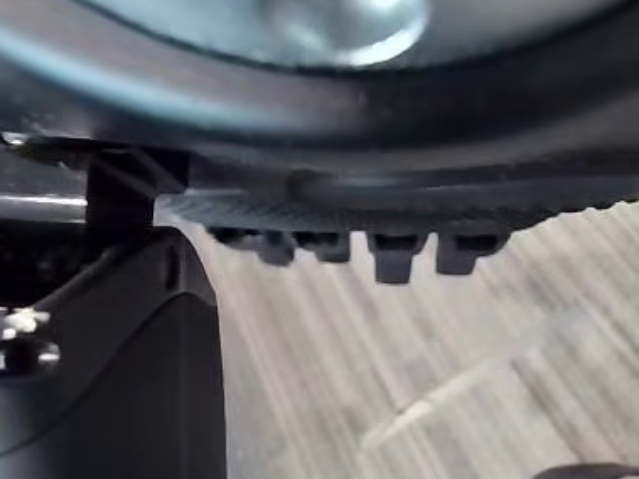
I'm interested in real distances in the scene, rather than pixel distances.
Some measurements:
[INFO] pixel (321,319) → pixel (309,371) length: 6.8 cm
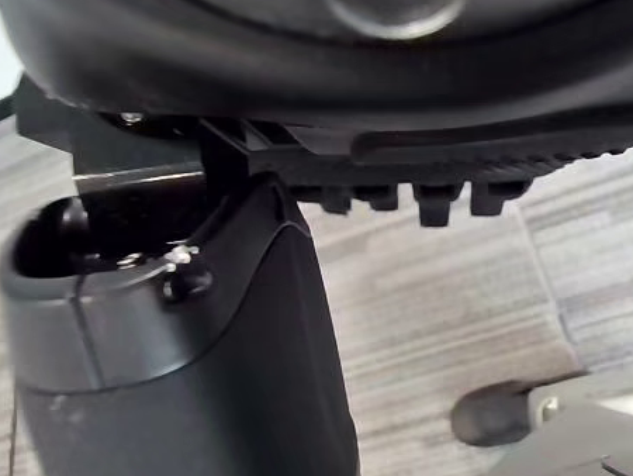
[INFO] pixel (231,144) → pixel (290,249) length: 1.9 cm
